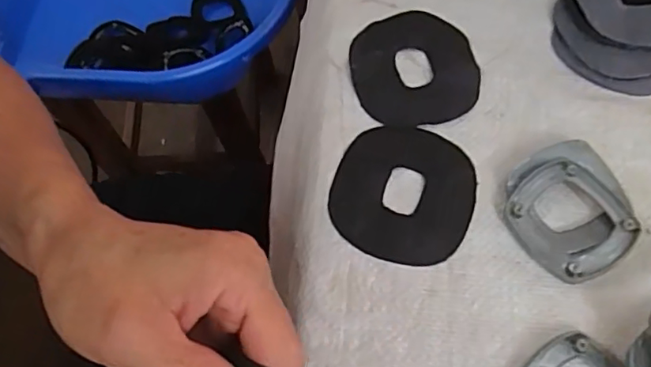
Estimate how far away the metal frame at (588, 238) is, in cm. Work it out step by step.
Endpoints: (527, 158), (608, 269)
Real span ≈ 7.4 cm
Span in the image = sqrt((608 - 527)^2 + (269 - 158)^2) = 137 px
Focal length ≈ 570 px
Depth = focal length * real span / span in the image = 570 * 7.4 / 137 = 30.8 cm
